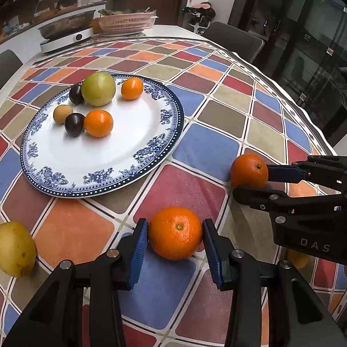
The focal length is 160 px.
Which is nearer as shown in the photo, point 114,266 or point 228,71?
point 114,266

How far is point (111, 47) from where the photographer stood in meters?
0.364

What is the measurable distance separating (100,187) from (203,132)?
136 mm

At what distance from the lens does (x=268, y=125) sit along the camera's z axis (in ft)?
0.773

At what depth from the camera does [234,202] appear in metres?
0.152

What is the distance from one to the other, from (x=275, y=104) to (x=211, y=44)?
43.2 cm

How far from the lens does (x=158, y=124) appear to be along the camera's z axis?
7.18 inches

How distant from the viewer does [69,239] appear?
0.371 ft

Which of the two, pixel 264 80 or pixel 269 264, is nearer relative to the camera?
pixel 269 264

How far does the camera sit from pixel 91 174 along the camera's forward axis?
0.455 ft

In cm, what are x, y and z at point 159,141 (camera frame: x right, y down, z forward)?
(-1.5, -3.3, 16.5)

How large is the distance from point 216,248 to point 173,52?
46.5cm

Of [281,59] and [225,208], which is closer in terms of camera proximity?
[225,208]

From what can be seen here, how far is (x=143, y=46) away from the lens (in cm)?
37.9

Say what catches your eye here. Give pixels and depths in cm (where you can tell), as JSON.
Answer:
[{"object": "yellow pear", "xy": [13, 248]}, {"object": "blue-and-white plate", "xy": [129, 149], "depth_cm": 16.4}, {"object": "cooker", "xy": [66, 39]}, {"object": "small yellow-orange fruit", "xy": [296, 258], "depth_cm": 10.9}, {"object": "orange", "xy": [175, 232], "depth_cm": 10.0}]

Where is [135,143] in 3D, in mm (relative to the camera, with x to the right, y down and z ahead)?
(-40, -32, 170)

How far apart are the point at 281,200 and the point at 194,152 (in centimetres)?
10.6

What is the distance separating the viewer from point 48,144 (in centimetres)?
15.5
